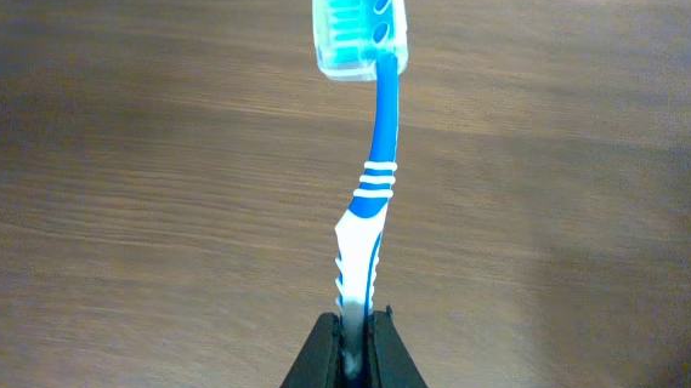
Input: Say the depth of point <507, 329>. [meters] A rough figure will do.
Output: Approximately 0.25 m.
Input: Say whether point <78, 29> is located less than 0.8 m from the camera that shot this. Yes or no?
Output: Yes.
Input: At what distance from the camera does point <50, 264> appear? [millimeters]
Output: Approximately 277 mm.
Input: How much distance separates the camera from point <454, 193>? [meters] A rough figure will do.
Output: Approximately 0.27 m.
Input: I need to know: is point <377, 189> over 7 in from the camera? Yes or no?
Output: No.
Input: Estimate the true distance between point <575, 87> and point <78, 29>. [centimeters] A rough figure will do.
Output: Approximately 40 cm.
